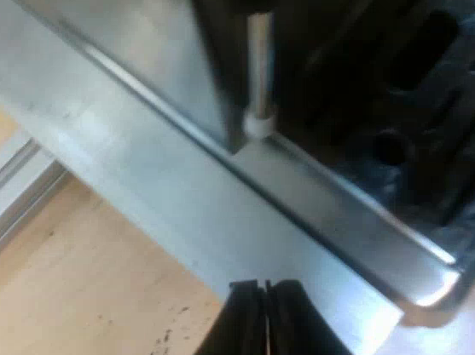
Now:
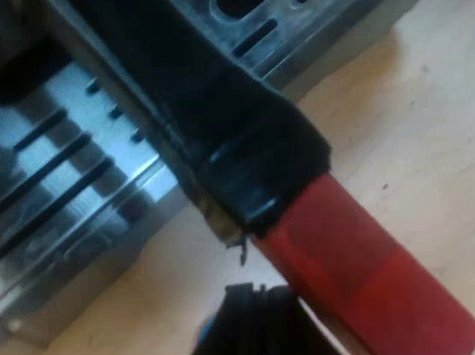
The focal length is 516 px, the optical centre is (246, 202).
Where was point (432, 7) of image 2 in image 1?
out of view
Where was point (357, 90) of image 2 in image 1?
out of view
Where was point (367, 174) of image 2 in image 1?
out of view
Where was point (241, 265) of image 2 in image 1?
out of view
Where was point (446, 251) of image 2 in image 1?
out of view
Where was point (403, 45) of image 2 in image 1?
out of view
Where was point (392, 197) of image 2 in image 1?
out of view
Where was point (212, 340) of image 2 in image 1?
on the gripper
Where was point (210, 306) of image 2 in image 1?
out of view
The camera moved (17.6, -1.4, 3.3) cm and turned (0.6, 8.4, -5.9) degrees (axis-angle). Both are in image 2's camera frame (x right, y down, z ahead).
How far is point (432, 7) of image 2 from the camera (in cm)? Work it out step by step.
Same point in image 1: out of view, so can't triangulate
Depth ≈ 36.2 cm
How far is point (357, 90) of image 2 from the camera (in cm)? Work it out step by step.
Same point in image 1: out of view, so can't triangulate
Depth ≈ 33.8 cm
